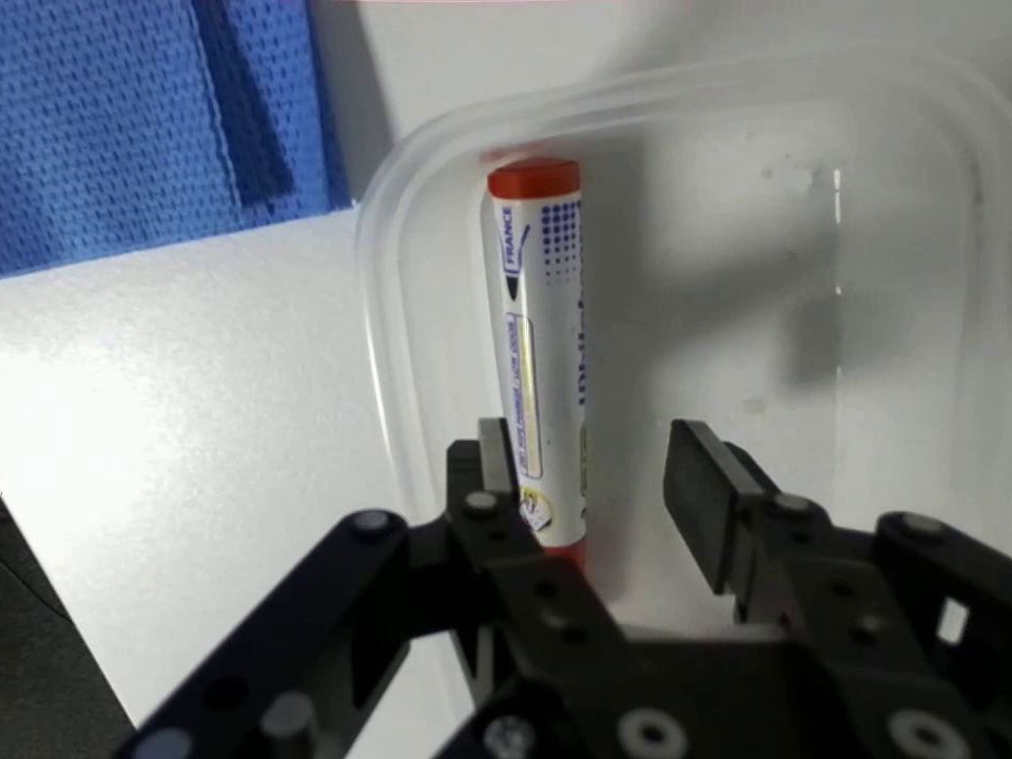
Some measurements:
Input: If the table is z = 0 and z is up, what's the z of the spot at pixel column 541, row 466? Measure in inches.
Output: 0.8 inches
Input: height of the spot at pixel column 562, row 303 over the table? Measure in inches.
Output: 0.8 inches
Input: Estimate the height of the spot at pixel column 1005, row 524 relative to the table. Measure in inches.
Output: 0.0 inches
